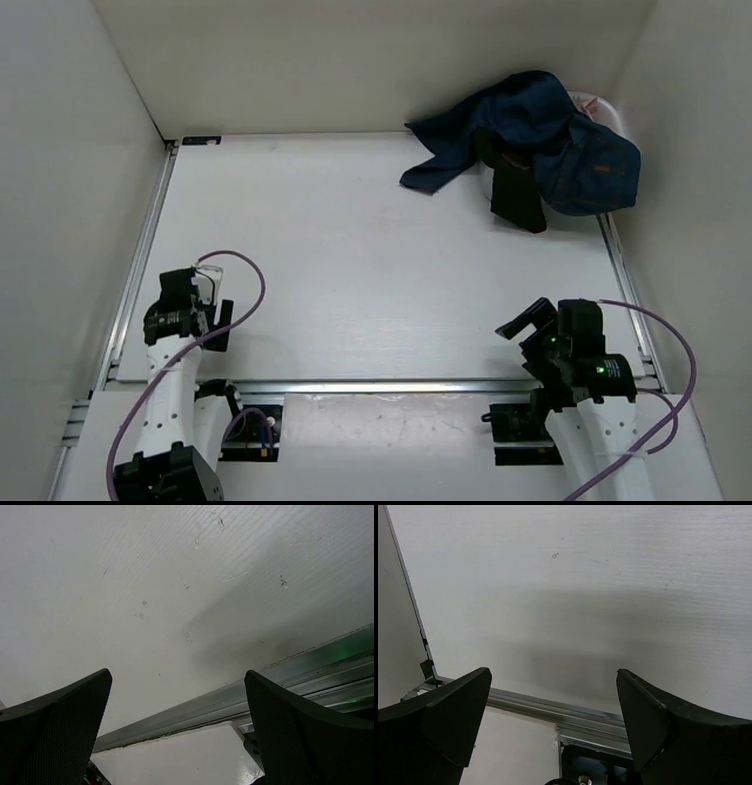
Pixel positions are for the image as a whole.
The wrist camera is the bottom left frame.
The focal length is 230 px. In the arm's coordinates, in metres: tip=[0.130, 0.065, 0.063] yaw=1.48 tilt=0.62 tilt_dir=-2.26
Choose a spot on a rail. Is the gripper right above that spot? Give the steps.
Rail: at (333, 659)
Spot straight below the gripper: (213, 638)
Offset right in the picture ~ 0.086 m
Offset up in the picture ~ 0.007 m (as if seen from straight overhead; perspective puts the point's pixel below the landing spot)
Picture right, in the arm's axes = (cos(yaw), sin(yaw)) = (cos(1.48), sin(1.48)) = (0.091, 0.996)
Picture up, in the arm's axes = (-sin(yaw), cos(yaw)) = (-0.996, 0.091)
Move = offset right * picture right + offset up * picture up = 0.086 * (0.091, 0.996) + 0.007 * (-0.996, 0.091) = (0.001, 0.086) m
Goal = tip + move = (0.130, 0.065) + (0.001, 0.086) = (0.131, 0.151) m
Length of the move = sqrt(0.001**2 + 0.086**2) = 0.086 m
Lined up (within 0.02 m)? 0.086 >= 0.02, so no
